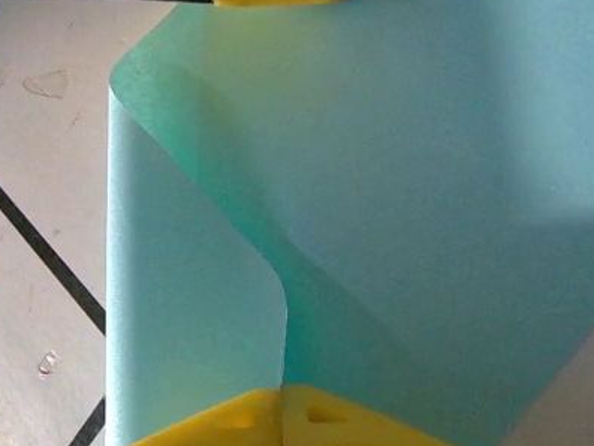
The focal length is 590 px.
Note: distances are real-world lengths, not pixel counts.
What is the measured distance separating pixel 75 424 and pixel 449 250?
8.5 cm

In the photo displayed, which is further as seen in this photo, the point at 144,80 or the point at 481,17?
the point at 144,80

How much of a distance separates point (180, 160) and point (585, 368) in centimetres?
8.0

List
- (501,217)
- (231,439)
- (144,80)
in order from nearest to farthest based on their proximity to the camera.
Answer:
(231,439), (501,217), (144,80)

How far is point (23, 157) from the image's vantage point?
140 mm

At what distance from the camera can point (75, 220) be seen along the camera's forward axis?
13.1cm

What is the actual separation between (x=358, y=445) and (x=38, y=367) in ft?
0.286

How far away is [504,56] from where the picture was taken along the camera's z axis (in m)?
0.097

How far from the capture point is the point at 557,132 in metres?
0.093

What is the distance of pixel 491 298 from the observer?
94mm

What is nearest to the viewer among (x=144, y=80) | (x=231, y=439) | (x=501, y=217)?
(x=231, y=439)

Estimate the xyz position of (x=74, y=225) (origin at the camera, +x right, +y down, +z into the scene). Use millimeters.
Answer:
(-50, 1, 131)

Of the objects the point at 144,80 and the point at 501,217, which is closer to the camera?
the point at 501,217

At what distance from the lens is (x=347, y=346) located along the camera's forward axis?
0.335ft

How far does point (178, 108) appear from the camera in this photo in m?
0.121

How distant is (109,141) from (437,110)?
71 millimetres

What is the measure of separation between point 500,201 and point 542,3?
33 mm

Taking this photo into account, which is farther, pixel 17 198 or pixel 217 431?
pixel 17 198

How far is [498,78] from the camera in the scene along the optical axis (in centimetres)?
9.7

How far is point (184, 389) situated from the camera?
109mm

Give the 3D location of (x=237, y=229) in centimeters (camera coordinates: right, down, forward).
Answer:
(-1.1, 0.1, 11.1)

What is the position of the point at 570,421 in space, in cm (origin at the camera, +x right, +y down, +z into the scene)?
(3.9, 2.8, 8.7)
